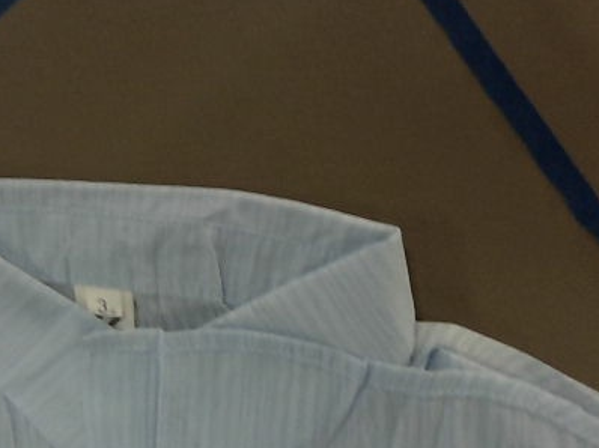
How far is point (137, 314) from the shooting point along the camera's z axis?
0.274 meters

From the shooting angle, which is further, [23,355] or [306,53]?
[23,355]

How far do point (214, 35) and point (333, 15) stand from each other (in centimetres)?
4.4

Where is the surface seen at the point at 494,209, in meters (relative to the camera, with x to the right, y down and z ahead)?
(0.068, -0.005, 0.252)

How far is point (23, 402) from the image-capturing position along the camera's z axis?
0.923 feet

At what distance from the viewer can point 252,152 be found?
0.259m

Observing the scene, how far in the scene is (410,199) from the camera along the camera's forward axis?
255mm

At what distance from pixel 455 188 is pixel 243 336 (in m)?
0.096

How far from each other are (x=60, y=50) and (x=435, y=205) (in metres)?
0.152

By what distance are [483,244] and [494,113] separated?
0.150 ft

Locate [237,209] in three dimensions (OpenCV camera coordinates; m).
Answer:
(-0.024, -0.005, 0.262)

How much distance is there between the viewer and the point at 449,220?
0.255 meters

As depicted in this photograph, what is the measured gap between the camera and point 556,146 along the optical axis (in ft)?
0.810

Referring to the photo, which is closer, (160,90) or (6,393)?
(160,90)

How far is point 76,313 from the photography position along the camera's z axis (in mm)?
273

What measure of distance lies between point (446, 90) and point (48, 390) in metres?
0.194

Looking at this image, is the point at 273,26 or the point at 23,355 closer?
the point at 273,26

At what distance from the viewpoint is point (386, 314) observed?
26.1 centimetres

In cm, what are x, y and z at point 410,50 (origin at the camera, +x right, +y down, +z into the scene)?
(3.8, -6.1, 24.7)

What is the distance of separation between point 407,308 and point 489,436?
0.056m

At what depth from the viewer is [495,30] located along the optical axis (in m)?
0.243
